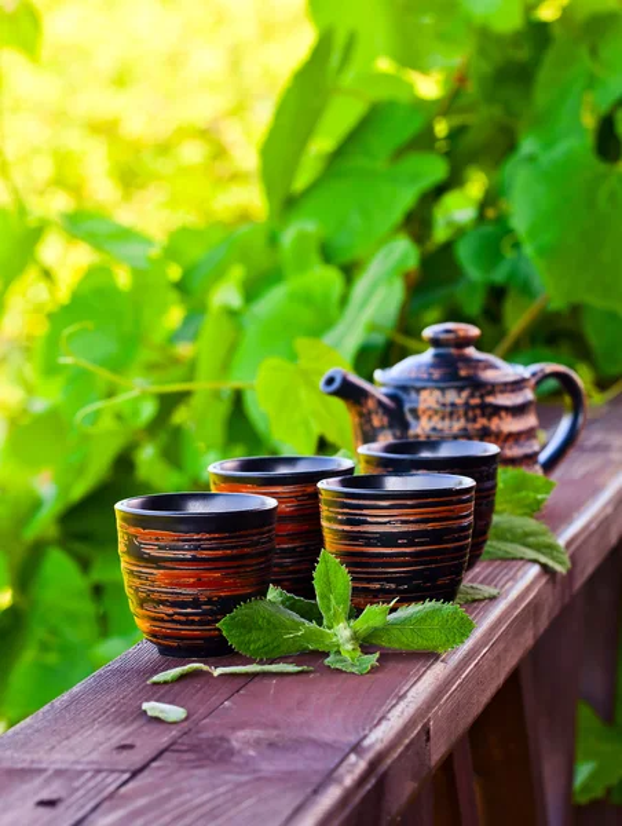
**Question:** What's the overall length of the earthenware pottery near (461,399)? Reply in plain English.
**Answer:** Roughly 14.0 centimetres.

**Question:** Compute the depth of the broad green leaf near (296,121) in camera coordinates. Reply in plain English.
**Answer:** Somewhere near 146.0 centimetres.

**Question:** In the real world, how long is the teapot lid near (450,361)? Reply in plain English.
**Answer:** It comes to about 7.7 centimetres.

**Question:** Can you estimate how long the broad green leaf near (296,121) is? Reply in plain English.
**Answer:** around 14.3 centimetres

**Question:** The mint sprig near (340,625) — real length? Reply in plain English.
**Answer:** Estimated 10.1 centimetres.

